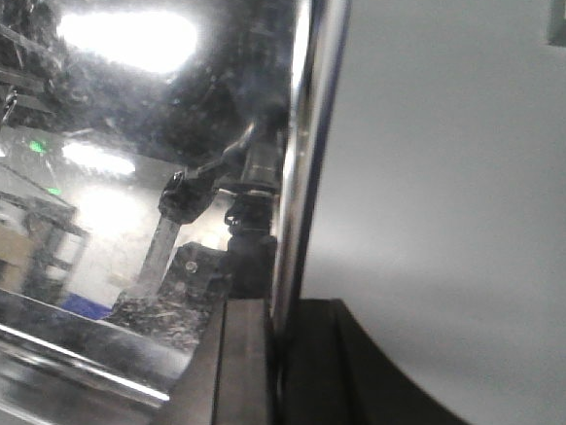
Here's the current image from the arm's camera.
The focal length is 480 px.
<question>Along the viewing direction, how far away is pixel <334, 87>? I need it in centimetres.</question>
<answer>~21.1 cm</answer>
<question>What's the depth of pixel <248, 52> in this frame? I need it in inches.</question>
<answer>~6.3 in</answer>
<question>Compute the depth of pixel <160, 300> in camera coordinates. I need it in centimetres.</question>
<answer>~17.5 cm</answer>
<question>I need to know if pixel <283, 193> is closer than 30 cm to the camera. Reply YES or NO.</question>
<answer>YES</answer>
